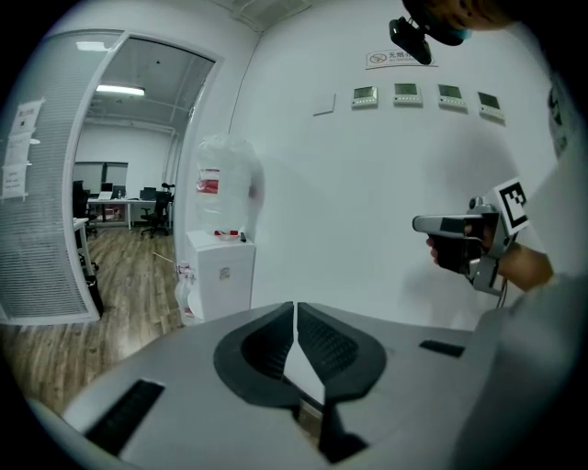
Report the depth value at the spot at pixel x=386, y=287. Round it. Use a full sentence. In camera coordinates, the spot at pixel x=386, y=287 has a depth of 13 in.
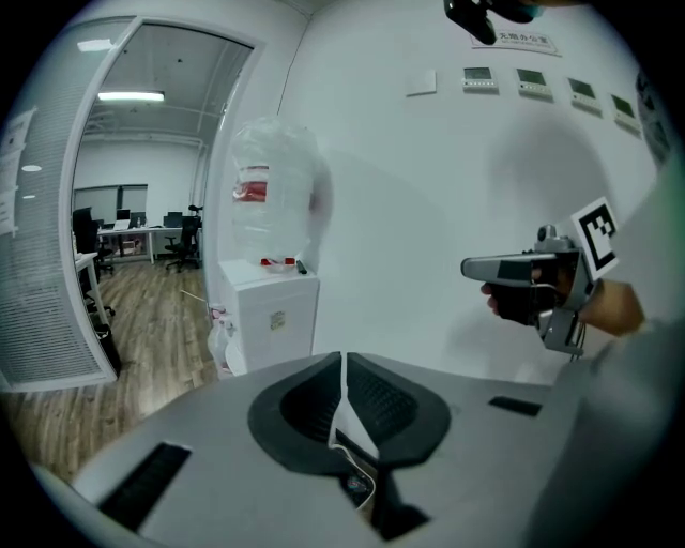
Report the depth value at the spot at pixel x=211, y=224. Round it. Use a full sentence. In camera coordinates, the spot at pixel x=211, y=224 has a depth of 31 in.
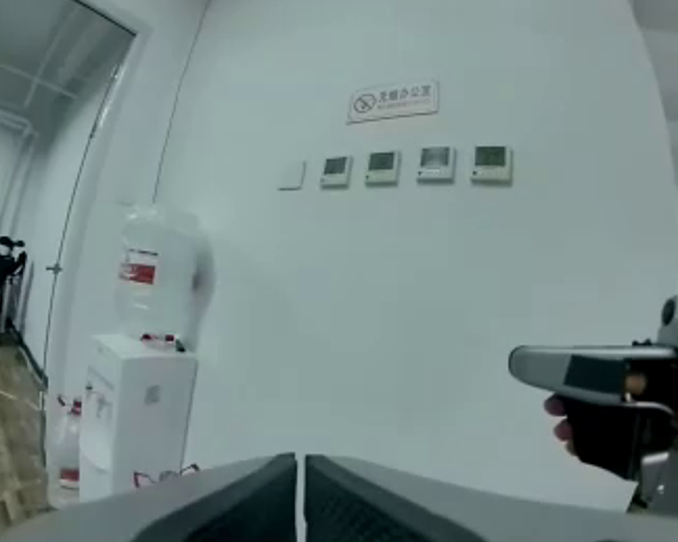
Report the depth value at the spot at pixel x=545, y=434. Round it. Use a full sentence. In camera coordinates, the spot at pixel x=545, y=434 has a depth of 21 in.
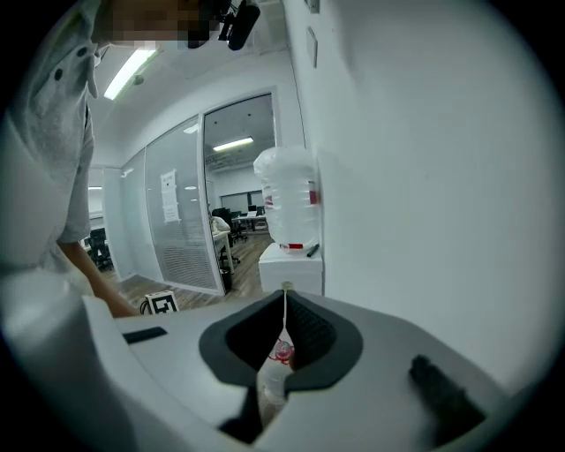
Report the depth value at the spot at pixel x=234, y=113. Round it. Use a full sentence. In camera coordinates, the spot at pixel x=234, y=113 has a depth of 96 in.
